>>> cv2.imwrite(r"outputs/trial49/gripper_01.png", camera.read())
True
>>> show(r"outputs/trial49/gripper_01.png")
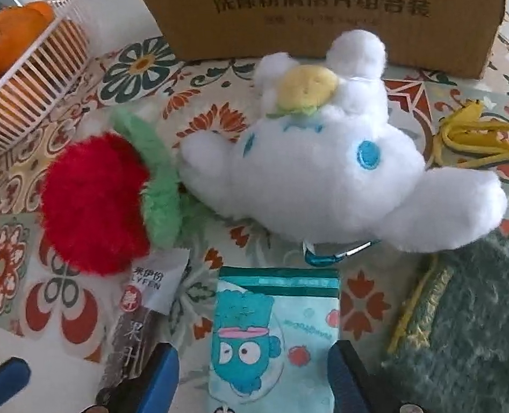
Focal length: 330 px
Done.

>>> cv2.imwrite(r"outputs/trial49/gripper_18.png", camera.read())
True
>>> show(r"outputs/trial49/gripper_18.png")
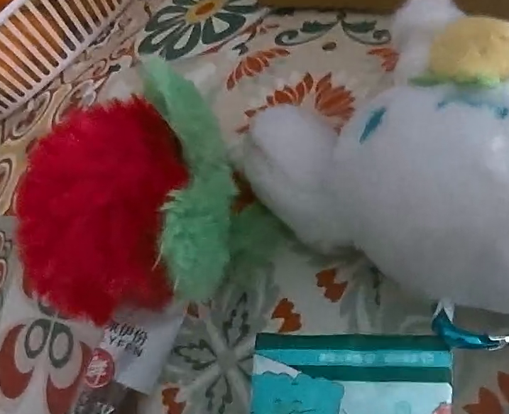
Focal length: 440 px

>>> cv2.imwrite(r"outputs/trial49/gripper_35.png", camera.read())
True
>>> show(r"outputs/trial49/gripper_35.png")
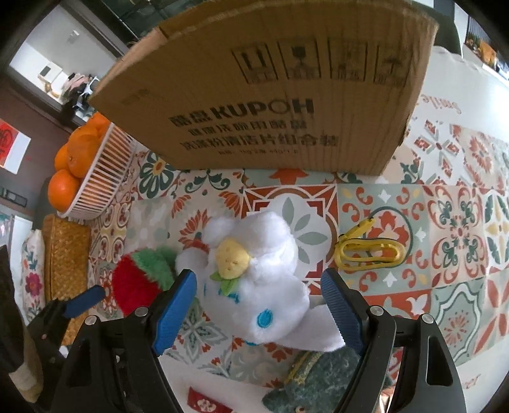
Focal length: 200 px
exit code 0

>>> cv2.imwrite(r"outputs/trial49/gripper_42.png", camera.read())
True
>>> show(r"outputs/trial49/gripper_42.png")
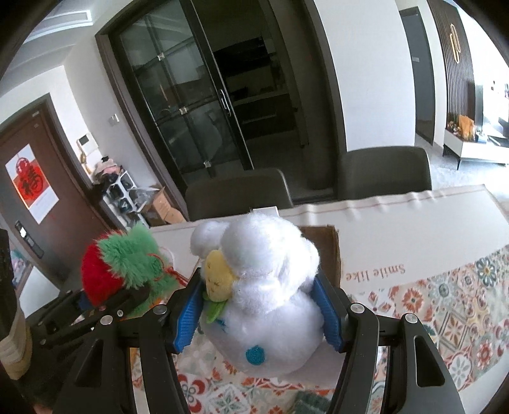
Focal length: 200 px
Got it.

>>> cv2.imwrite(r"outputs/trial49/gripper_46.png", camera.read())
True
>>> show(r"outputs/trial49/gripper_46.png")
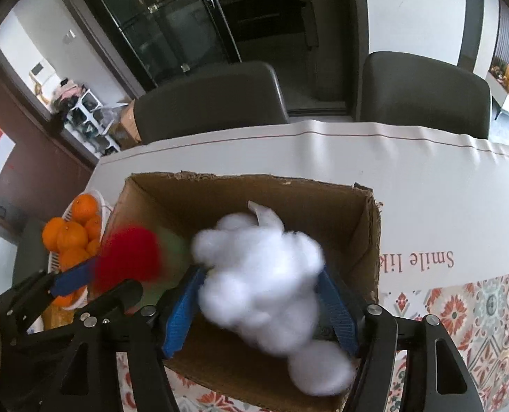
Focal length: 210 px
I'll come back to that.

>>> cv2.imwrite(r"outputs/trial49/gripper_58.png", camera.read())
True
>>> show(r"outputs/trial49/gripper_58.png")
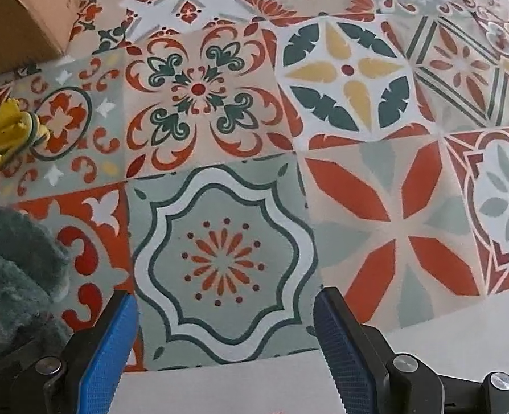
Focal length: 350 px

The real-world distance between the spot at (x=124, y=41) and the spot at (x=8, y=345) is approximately 20.1cm.
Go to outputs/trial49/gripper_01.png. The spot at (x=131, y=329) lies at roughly 15.0cm from the camera.
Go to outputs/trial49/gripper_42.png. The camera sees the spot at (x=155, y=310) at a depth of 7.3cm.
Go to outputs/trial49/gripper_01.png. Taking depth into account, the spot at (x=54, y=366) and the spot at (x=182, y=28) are 25.2cm apart.
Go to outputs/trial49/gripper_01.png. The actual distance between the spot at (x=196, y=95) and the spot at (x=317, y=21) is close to 10.2cm.
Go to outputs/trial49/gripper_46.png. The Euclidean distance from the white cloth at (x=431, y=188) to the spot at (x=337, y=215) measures 23.5cm.
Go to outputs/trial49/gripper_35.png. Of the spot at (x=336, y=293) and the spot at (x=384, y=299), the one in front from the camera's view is the spot at (x=336, y=293).
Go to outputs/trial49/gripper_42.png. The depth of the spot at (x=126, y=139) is 133.8cm.
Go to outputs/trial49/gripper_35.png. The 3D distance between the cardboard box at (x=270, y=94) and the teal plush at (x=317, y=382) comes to 19.4cm.
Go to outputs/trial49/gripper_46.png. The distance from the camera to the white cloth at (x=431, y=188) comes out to 25.3cm.
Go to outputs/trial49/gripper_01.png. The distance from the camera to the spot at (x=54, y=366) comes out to 16.8cm.
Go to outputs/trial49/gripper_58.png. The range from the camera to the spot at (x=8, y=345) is 12.8cm.
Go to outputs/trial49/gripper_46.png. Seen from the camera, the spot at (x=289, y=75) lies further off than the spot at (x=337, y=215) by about 152.6cm.
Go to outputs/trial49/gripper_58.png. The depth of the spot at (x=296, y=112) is 19.1cm.
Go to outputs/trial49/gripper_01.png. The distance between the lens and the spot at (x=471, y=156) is 15.0cm.
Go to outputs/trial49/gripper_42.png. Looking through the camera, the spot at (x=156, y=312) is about 7.2cm away.
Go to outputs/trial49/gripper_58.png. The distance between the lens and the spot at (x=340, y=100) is 19.3cm.
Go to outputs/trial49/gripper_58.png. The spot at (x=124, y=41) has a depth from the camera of 21.0cm.
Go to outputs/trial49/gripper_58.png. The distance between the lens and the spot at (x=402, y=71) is 20.0cm.
